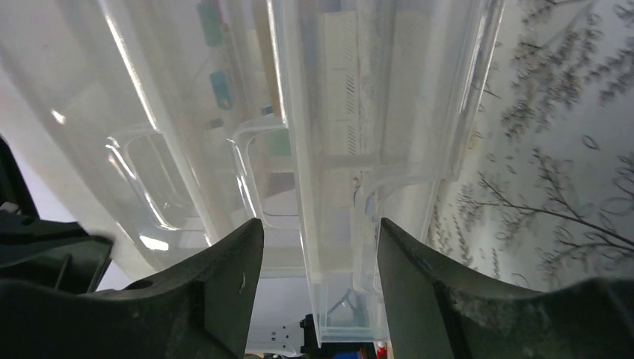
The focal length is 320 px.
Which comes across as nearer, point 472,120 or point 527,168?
point 527,168

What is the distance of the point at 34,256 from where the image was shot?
228 millimetres

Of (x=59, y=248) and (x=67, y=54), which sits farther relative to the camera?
(x=59, y=248)

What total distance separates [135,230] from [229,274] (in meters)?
0.160

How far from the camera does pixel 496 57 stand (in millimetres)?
128

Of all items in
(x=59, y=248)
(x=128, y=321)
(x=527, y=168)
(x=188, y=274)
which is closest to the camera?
(x=128, y=321)

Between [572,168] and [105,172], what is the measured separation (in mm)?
220

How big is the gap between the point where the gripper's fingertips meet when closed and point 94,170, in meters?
0.138

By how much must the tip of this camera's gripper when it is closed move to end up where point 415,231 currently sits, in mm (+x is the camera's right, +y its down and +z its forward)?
(60, 12, 51)

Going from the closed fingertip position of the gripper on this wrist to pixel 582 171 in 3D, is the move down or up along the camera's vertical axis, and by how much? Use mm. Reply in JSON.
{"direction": "up", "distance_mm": 22}

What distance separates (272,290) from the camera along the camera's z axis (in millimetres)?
1025

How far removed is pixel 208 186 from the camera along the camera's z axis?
185 mm

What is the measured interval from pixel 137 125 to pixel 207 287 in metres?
0.126

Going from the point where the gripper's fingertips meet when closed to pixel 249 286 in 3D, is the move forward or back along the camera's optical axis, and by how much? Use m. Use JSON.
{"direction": "back", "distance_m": 0.031}

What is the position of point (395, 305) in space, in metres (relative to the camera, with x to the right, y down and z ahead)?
(0.025, 0.041, 0.108)

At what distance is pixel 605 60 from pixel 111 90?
188mm

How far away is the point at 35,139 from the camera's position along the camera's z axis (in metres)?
0.170

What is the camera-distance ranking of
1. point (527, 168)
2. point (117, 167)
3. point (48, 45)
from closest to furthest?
1. point (527, 168)
2. point (48, 45)
3. point (117, 167)

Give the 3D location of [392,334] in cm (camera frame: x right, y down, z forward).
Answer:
(2.6, 5.4, 11.4)

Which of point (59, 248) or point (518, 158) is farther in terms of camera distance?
point (59, 248)

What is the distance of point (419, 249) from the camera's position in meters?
0.099

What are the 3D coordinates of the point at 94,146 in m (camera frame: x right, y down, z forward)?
(-0.123, -0.020, 0.175)

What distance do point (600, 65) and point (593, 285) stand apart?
77 millimetres

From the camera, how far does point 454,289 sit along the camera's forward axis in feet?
0.215

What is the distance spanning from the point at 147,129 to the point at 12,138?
73 millimetres

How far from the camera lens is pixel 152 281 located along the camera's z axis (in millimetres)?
77

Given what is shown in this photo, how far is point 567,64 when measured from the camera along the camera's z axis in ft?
0.304
